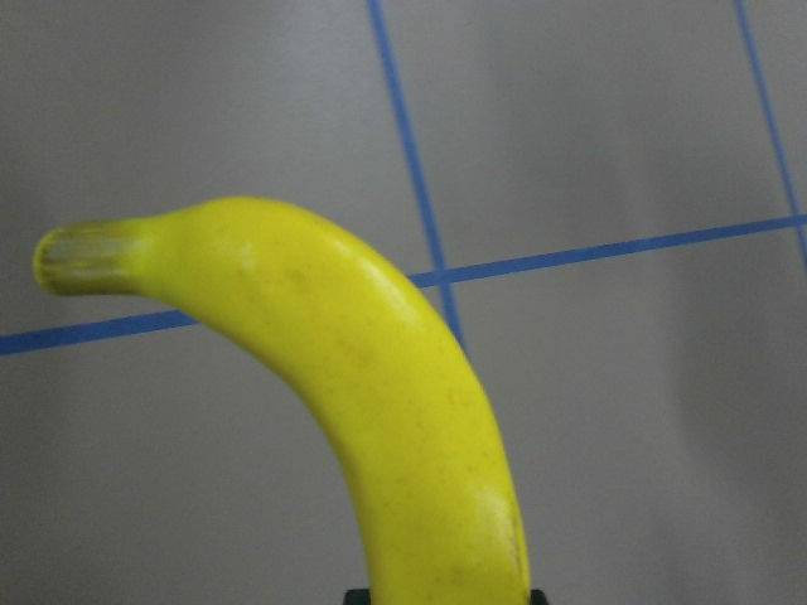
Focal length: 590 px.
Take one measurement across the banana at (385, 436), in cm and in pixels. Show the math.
Physical span ≈ 12.5 cm
Edges: (156, 216), (528, 574)
Apparent span = sqrt((528 - 156)^2 + (574 - 216)^2) = 516 px
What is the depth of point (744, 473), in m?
0.539
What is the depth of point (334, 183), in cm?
39.3
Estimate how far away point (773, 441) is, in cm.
56.6
